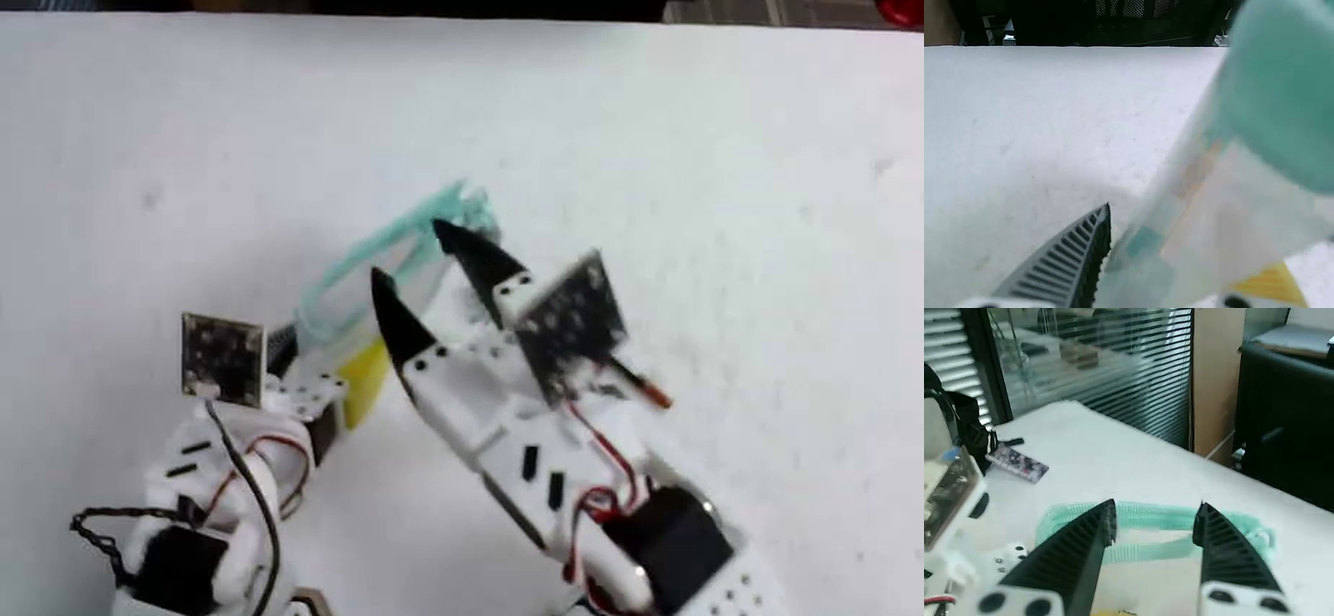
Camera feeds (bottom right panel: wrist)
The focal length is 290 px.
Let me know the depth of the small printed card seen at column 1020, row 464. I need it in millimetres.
520 mm
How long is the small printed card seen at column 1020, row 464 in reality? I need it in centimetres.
9.5 cm
